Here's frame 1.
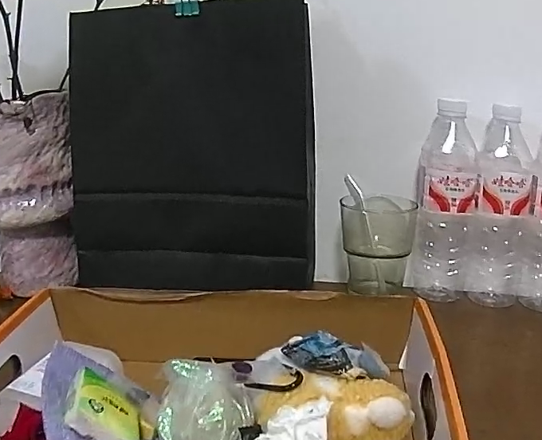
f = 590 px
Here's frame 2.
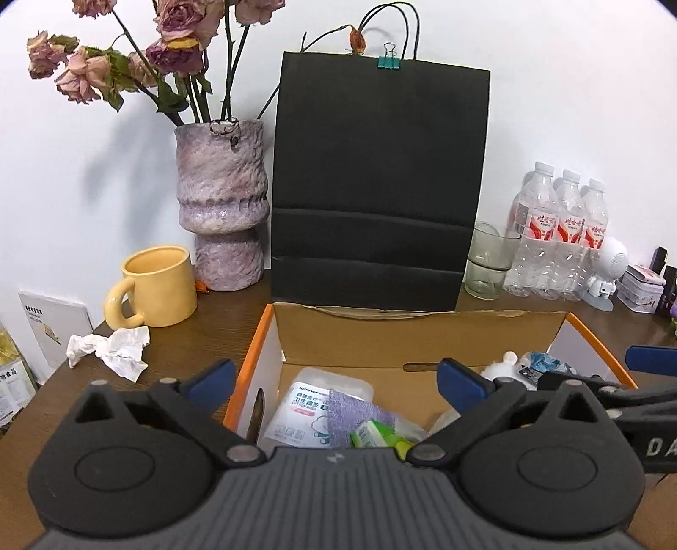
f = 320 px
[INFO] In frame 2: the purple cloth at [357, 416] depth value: 18.8 cm
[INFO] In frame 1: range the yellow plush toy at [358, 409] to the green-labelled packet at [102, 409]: 16.4 cm
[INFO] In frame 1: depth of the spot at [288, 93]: 56.7 cm
